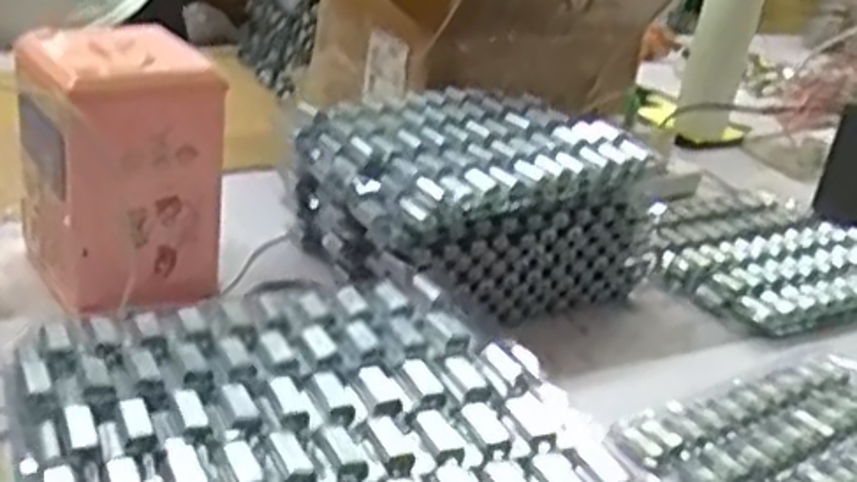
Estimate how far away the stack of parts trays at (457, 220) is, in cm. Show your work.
Endpoints: (292, 173), (649, 231)
Real size ~ 30.2 cm
Apparent size = sqrt((649 - 292)**2 + (231 - 173)**2) = 362 px
Focal length ~ 1000 px
Distance = focal length * real size / apparent size = 1000 * 30.2 / 362 = 83.4 cm
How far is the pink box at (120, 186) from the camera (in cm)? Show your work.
Endpoints: (121, 25), (121, 310)
Real size ~ 21.7 cm
Apparent size = 310 - 25 = 285 px
Distance = focal length * real size / apparent size = 1000 * 21.7 / 285 = 76.1 cm
